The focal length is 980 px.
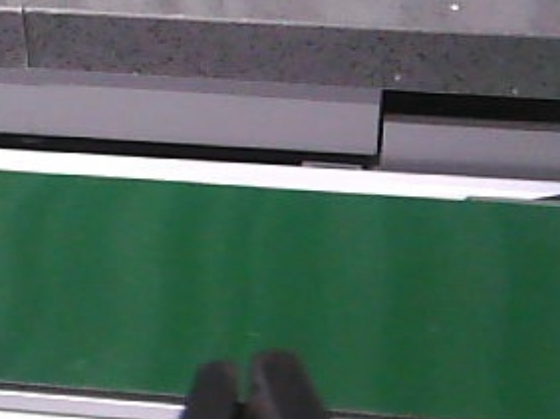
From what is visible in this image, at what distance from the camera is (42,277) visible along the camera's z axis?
36.6cm

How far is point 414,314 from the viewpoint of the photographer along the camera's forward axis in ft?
1.16

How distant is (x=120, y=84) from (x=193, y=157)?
0.226 feet

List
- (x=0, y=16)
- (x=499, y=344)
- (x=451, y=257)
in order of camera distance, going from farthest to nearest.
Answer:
(x=0, y=16) → (x=451, y=257) → (x=499, y=344)

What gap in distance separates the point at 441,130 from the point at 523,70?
66mm

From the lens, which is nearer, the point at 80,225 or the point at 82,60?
the point at 80,225

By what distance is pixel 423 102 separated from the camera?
2.016ft

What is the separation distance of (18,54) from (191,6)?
111 millimetres

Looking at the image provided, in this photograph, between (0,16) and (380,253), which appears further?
(0,16)

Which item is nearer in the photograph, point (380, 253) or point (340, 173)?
point (380, 253)

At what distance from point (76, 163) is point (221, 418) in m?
0.53

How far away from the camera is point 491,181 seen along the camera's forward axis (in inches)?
24.37

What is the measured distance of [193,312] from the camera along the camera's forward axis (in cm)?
35.1

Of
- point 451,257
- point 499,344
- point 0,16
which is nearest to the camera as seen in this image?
point 499,344

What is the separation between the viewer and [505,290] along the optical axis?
14.58 inches

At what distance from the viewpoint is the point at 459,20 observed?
0.59m

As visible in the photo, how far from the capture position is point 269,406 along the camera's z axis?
9.9 centimetres

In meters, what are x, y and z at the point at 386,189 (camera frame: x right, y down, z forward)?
(0.065, -0.012, 0.599)

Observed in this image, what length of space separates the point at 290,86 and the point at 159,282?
264mm

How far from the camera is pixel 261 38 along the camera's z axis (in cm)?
58.0

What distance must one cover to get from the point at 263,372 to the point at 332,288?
0.26 m

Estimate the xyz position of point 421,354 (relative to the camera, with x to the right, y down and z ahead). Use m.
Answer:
(0.047, 0.048, 0.333)

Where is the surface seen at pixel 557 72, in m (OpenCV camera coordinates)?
(0.161, -0.080, 0.576)
